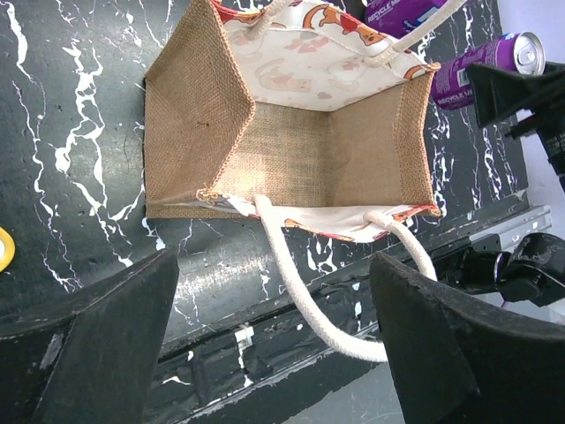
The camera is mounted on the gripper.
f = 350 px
the beverage at x=395, y=18 sideways distance from gripper = right: 14.6 centimeters
left/right shift for the bag at x=287, y=102 = right: 1.2 centimeters
the beverage at x=395, y=18 forward distance from tips along the approach axis = 38.1 centimeters
the purple can at x=518, y=52 lateral offset from jaws = right: 25.5 centimeters
